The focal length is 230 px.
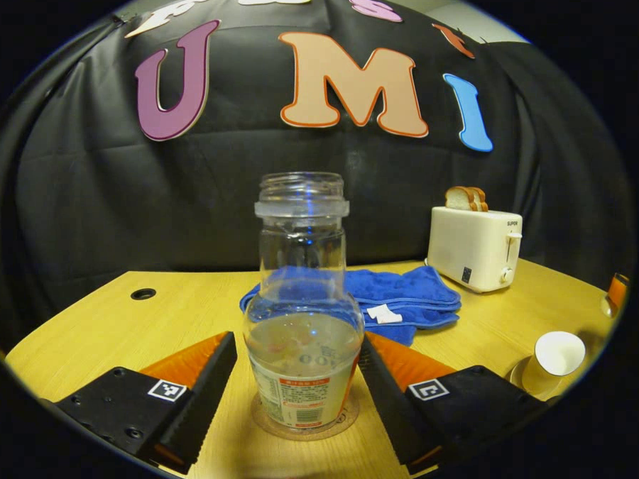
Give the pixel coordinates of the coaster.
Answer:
(307, 435)

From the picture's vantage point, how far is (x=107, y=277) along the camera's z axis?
0.393 m

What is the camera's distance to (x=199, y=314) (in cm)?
29.8

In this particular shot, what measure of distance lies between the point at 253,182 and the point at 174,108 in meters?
0.256

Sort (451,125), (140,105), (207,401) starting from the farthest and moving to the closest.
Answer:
(451,125) → (140,105) → (207,401)

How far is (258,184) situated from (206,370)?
1.215 feet

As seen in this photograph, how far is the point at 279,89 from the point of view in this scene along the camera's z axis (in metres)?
0.336

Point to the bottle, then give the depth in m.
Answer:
(302,313), 0.095 m

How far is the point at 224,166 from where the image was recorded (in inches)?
14.82

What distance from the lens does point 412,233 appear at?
49.6 cm

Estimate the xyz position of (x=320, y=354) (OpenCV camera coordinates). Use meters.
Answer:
(0.002, 0.058, 0.090)

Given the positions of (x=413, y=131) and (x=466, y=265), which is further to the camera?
(x=413, y=131)

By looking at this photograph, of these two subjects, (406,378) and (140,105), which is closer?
(406,378)

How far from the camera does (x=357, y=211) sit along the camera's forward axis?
1.507ft

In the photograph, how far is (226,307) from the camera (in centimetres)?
32.9

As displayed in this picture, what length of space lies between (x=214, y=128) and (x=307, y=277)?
405 mm

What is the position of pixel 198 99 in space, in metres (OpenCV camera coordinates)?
(-0.225, -0.312, 0.315)

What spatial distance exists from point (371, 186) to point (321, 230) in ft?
1.273

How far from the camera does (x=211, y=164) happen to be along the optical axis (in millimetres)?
371
